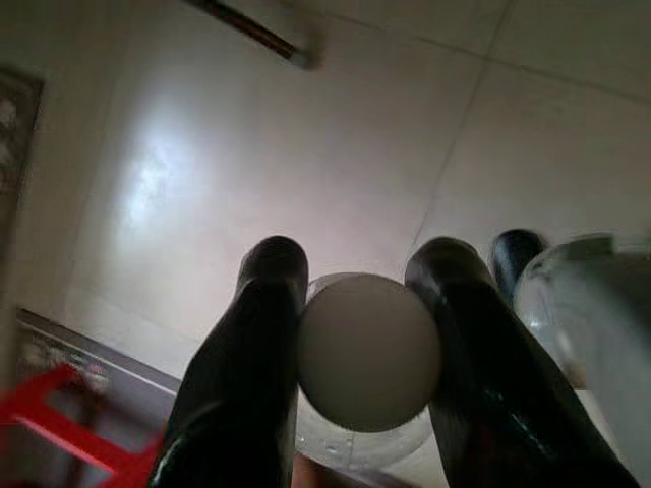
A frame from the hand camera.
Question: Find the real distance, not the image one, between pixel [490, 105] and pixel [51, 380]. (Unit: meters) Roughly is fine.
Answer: around 0.96 meters

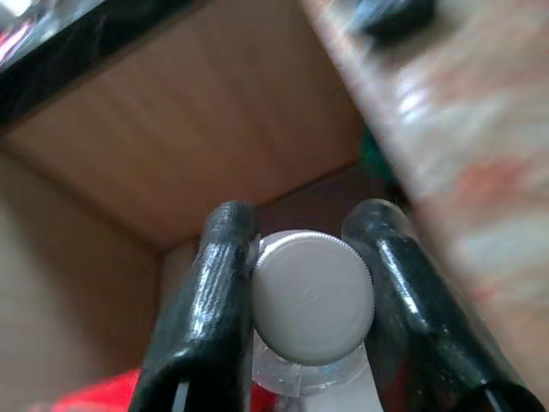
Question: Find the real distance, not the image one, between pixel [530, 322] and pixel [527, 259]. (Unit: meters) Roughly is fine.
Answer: around 0.04 meters

